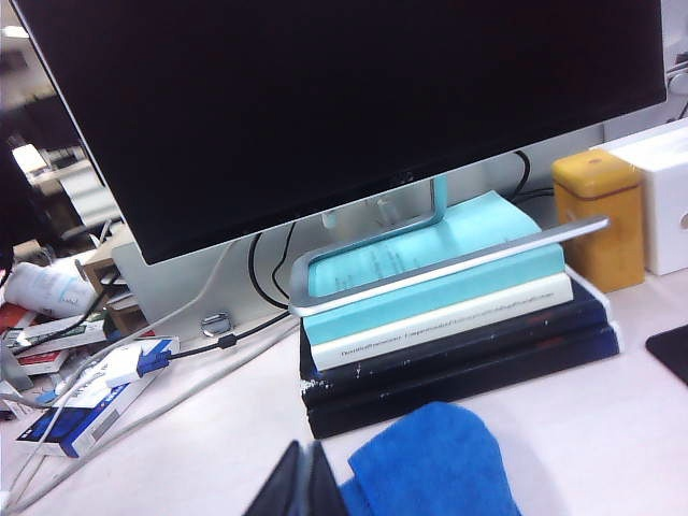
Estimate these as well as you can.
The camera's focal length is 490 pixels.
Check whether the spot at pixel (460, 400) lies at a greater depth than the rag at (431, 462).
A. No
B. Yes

B.

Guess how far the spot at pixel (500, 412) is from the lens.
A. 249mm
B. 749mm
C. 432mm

C.

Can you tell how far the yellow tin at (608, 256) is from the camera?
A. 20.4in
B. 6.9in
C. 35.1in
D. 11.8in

A.

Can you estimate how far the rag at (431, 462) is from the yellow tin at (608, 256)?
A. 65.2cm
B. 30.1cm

B.

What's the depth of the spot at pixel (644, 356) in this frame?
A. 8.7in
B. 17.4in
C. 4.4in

B.

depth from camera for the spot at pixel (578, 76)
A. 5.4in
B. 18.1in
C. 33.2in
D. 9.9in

B.

